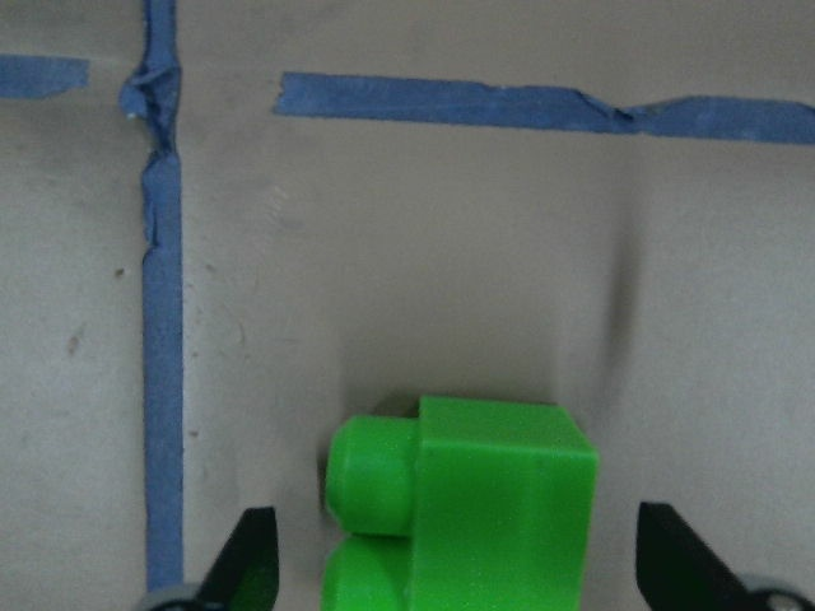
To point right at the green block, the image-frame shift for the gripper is up.
